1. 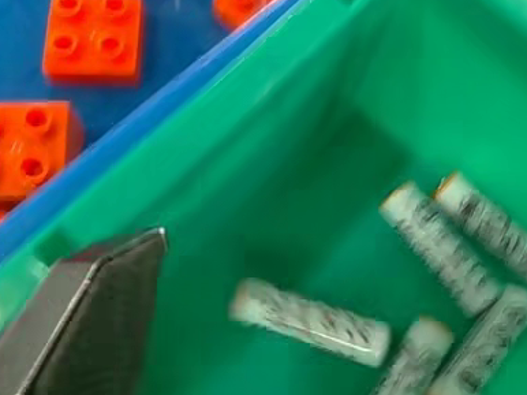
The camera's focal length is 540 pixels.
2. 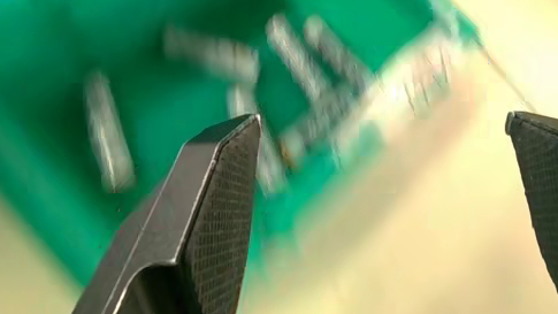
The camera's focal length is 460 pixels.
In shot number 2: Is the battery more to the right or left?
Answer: left
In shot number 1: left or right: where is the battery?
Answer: right
